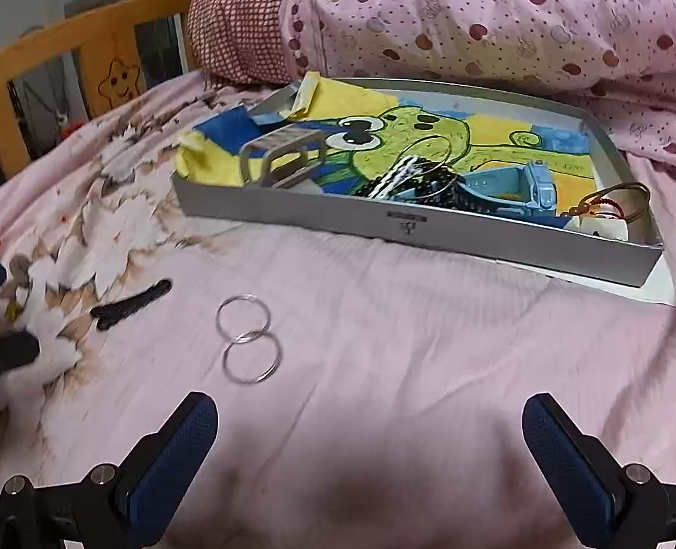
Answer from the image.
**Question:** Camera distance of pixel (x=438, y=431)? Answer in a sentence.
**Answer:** Measured from the camera, pixel (x=438, y=431) is 133 mm away.

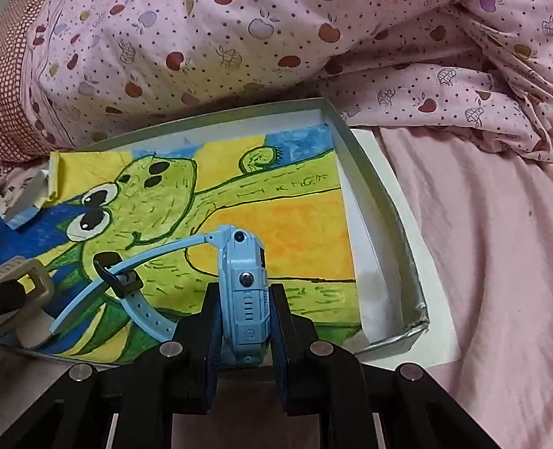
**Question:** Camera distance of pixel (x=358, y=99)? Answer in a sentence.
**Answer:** Measured from the camera, pixel (x=358, y=99) is 302 mm away.

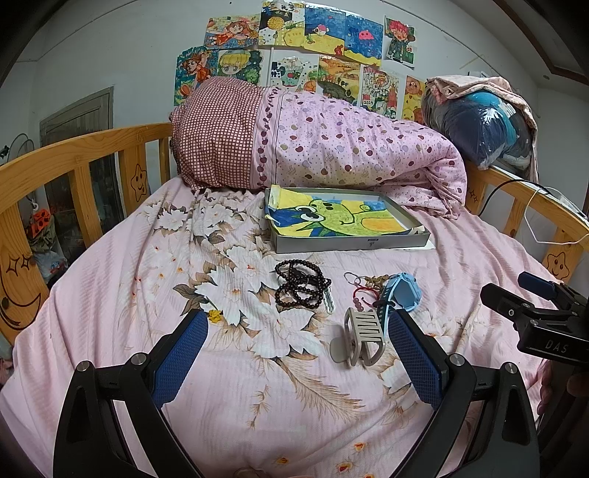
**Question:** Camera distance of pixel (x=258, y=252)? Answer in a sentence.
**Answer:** Measured from the camera, pixel (x=258, y=252) is 387 mm away.

